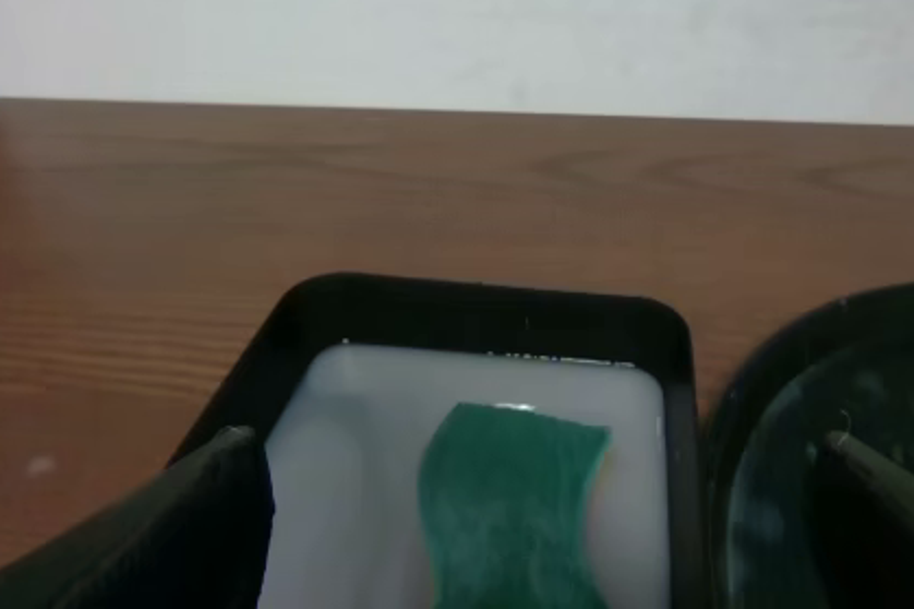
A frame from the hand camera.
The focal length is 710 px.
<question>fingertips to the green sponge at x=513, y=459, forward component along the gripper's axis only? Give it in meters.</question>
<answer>0.120 m along the approach axis.</answer>
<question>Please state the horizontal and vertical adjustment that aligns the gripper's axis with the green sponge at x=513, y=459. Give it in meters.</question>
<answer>The gripper should go 0.009 m to the left and 0.119 m down.</answer>
